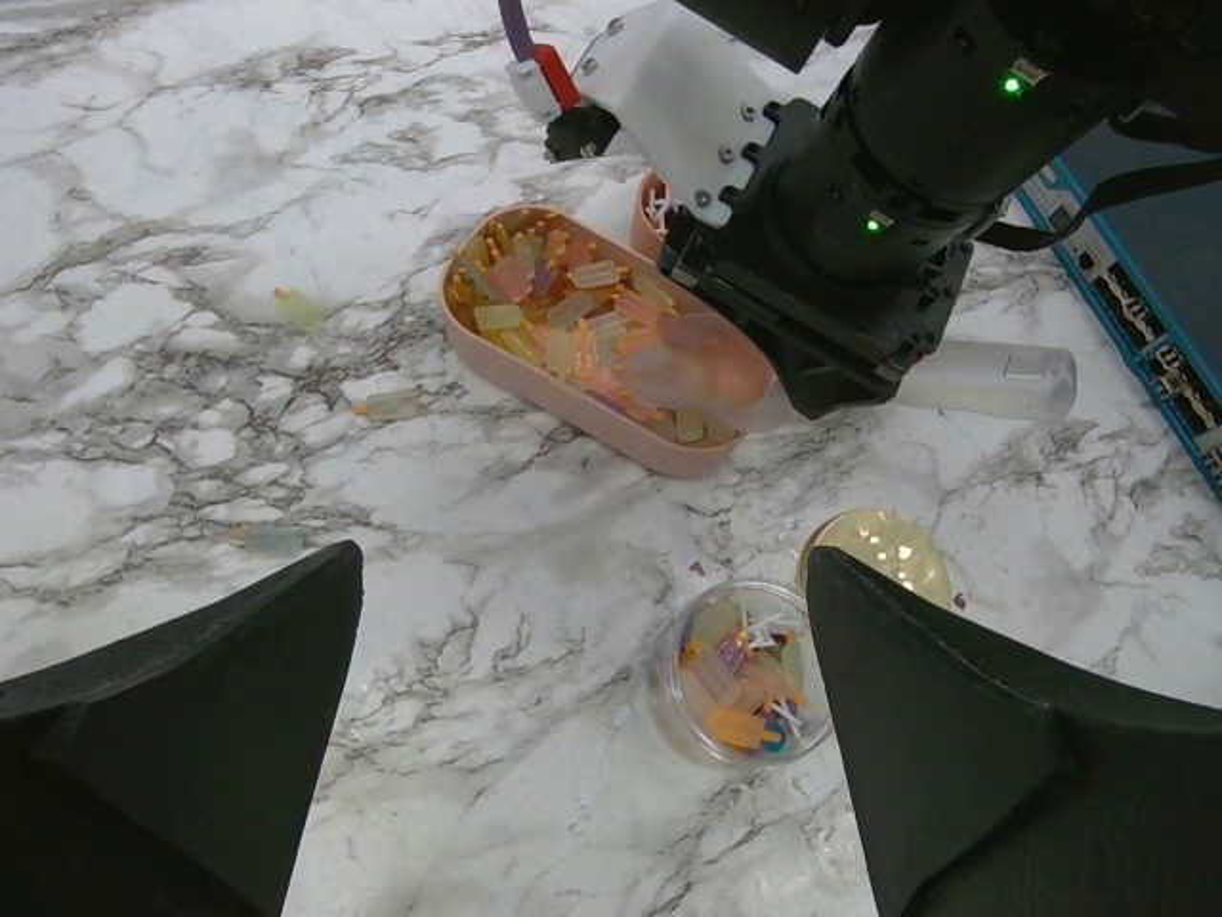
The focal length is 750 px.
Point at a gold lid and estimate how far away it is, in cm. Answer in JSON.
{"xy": [888, 543], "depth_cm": 41.8}
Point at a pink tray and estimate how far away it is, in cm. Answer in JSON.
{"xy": [676, 459], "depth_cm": 40.2}
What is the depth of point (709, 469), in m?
0.421
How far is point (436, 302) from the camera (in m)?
0.452
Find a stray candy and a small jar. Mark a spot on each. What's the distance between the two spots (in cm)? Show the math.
Stray candy: at (302, 310), depth ≈ 43.6 cm
Small jar: at (770, 610), depth ≈ 38.8 cm
Difference in the image plane ≈ 31.2 cm
Depth difference = 43.6 − 38.8 = 4.8 cm
Distance = √(difference in the image plane² + depth difference²) = √(31.2² + 4.8²) = 31.6 cm
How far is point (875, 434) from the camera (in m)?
0.459
